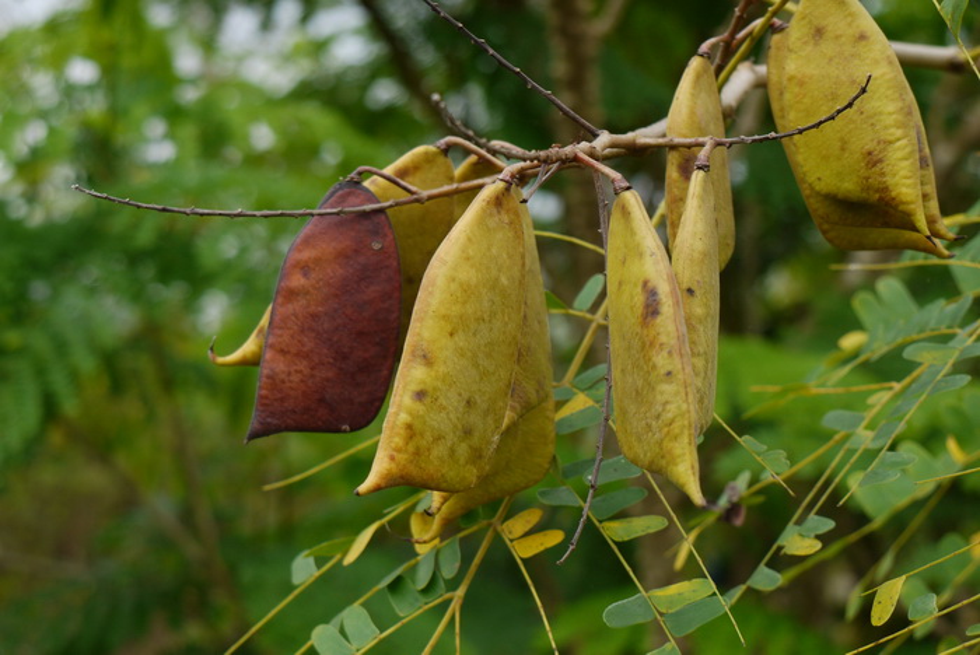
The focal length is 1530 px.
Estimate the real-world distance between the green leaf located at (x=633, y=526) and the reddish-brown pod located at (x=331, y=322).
12.5 centimetres
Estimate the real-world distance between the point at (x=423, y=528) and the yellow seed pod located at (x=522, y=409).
8.2 centimetres
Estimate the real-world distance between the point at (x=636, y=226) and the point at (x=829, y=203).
8.4 centimetres
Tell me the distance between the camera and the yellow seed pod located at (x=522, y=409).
45.5 centimetres
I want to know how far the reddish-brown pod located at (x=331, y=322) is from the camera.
47.3 centimetres
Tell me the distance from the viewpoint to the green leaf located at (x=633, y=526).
51.3 centimetres
